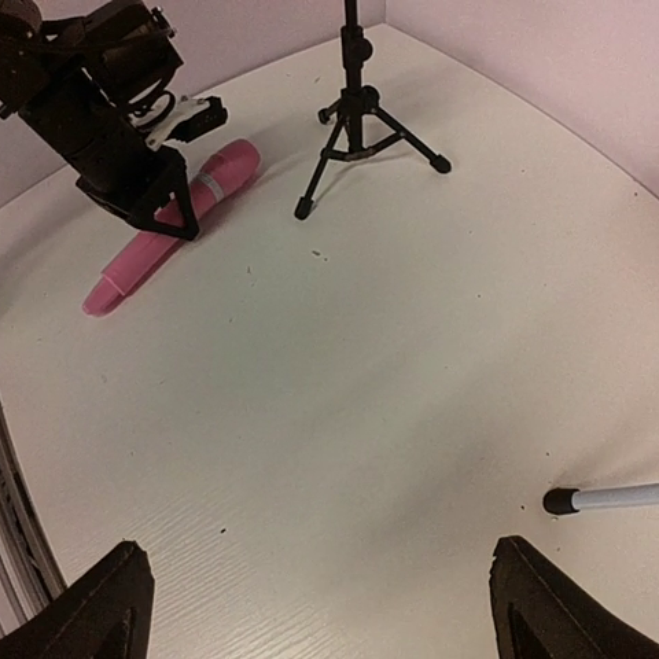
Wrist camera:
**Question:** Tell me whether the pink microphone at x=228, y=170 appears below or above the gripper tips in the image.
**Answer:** Above

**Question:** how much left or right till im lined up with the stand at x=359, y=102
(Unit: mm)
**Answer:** 38 mm to the right

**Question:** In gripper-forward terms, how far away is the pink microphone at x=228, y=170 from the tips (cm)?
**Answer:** ~41.9 cm

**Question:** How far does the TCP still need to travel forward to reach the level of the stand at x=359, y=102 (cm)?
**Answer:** ~40.2 cm

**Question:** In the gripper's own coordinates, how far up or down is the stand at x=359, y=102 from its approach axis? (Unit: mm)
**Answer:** 99 mm up

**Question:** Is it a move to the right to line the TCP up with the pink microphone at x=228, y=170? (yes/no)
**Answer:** No

